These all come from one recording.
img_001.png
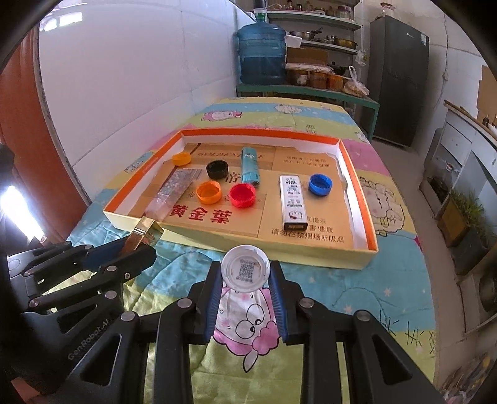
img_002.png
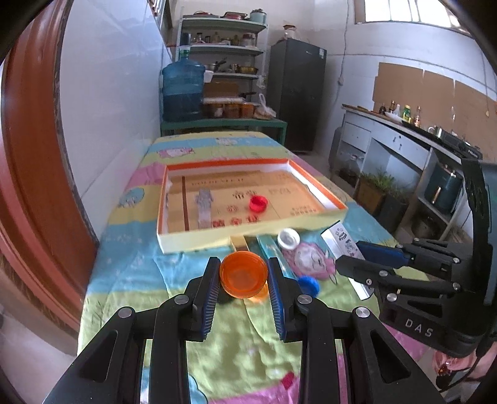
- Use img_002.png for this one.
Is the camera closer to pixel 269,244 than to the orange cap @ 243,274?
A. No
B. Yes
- A
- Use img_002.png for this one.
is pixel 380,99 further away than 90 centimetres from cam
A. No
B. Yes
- B
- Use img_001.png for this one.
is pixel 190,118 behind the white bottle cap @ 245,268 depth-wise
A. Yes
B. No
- A
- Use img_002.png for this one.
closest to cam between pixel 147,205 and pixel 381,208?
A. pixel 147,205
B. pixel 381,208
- A
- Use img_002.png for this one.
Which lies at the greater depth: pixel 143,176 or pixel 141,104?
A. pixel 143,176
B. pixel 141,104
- B
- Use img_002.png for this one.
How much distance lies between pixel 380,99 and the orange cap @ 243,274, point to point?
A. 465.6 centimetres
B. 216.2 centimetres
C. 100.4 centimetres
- B
